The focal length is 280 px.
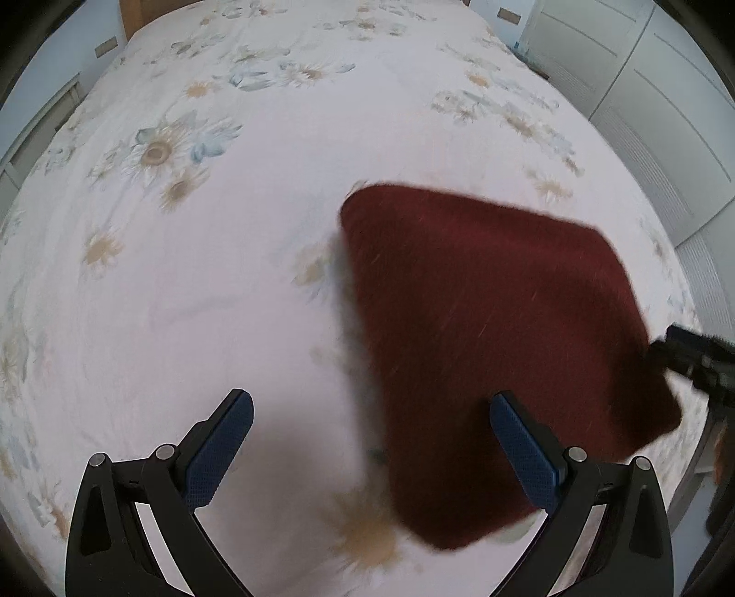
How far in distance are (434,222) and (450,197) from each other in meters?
0.04

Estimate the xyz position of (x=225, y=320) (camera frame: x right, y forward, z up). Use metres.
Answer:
(-0.111, 0.196, -0.009)

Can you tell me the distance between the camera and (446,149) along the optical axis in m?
0.30

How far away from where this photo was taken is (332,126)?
0.944 feet

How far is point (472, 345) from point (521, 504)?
0.09 m

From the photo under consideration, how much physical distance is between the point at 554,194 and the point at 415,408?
13.73 inches

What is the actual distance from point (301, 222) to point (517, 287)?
0.18m

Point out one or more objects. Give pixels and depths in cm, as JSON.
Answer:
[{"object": "bedspread", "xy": [183, 275], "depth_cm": 20.1}]

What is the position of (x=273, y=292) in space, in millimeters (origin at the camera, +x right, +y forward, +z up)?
(-75, 207, 12)

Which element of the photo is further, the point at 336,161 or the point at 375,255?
the point at 336,161

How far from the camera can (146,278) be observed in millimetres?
195

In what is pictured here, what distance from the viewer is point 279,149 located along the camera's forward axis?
0.859 ft

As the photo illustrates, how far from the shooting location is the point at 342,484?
167mm

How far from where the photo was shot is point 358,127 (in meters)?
0.29

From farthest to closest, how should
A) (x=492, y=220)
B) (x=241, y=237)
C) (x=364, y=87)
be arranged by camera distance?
(x=364, y=87)
(x=241, y=237)
(x=492, y=220)

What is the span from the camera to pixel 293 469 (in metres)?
0.17

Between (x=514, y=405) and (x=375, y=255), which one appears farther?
(x=375, y=255)

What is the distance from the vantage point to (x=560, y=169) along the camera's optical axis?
0.33 metres
